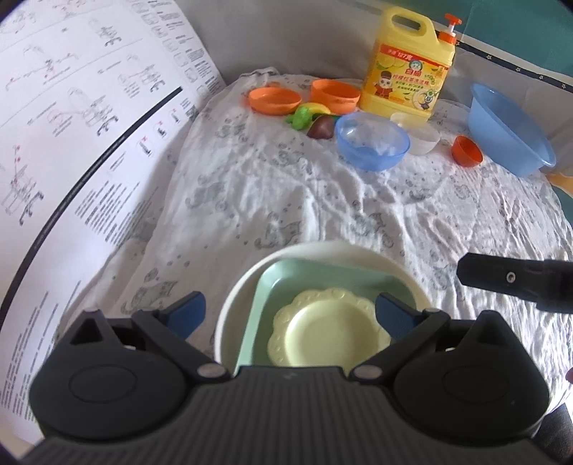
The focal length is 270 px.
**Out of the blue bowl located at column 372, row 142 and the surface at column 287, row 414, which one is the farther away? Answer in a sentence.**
Of the blue bowl located at column 372, row 142 and the surface at column 287, row 414, the more remote from the camera is the blue bowl located at column 372, row 142.

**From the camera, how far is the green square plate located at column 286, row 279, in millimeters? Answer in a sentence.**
The camera sees the green square plate located at column 286, row 279 at a depth of 230 mm.

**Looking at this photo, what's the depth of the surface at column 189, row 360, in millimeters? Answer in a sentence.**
From the lens, the surface at column 189, row 360 is about 64 mm away.

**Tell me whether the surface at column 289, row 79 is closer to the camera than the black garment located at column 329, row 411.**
I can't spot any black garment.

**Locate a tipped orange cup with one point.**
column 465, row 150

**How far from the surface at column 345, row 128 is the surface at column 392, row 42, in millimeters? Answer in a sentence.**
The Euclidean distance from the surface at column 392, row 42 to the surface at column 345, row 128 measures 204 mm.

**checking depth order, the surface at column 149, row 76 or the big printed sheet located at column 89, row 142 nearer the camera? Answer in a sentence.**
Of the surface at column 149, row 76 and the big printed sheet located at column 89, row 142, nearest the camera position is the big printed sheet located at column 89, row 142.

